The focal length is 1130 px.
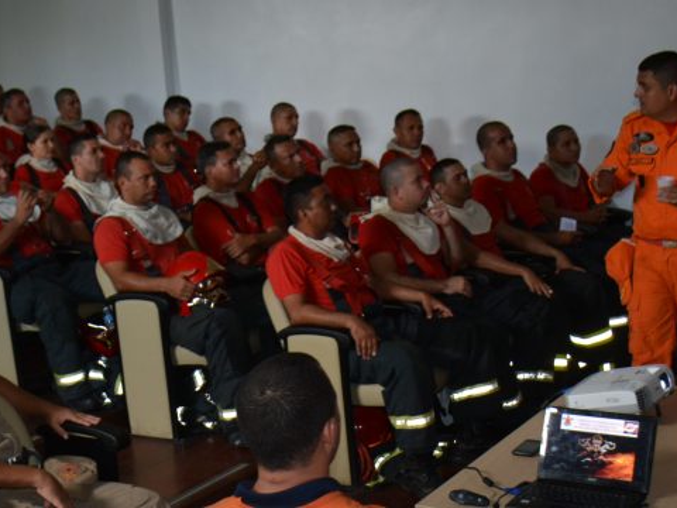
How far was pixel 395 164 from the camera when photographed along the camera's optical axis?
4796 mm

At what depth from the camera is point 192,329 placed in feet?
14.3

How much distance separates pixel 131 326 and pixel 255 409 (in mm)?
2687

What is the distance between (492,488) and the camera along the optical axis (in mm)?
2830

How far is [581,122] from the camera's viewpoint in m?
6.96

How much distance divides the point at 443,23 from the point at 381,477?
3.90m

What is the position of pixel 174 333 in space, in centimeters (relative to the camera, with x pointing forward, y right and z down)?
(445, -65, 32)

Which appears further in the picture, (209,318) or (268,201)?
(268,201)

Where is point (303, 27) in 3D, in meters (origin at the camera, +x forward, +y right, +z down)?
(7.80, -0.24, -1.56)

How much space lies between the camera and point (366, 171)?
6880 mm

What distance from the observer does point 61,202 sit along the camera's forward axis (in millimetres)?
5588

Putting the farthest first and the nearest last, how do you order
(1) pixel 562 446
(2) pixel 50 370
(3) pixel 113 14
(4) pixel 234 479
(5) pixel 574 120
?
(3) pixel 113 14 > (5) pixel 574 120 > (2) pixel 50 370 > (4) pixel 234 479 > (1) pixel 562 446

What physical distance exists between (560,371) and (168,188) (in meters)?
2.50

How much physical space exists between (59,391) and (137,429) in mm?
460

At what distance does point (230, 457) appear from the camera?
4417mm

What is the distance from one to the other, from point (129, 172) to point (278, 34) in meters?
3.28

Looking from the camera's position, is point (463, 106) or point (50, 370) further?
point (463, 106)

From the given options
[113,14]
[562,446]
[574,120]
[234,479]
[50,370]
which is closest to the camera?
[562,446]

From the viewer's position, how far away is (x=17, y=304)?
190 inches

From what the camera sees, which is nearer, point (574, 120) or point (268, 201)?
point (268, 201)

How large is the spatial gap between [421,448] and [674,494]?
1.36 m

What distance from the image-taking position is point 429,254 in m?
4.91

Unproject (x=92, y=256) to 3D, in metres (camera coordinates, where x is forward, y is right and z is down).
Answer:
(5.33, -1.18, 0.01)
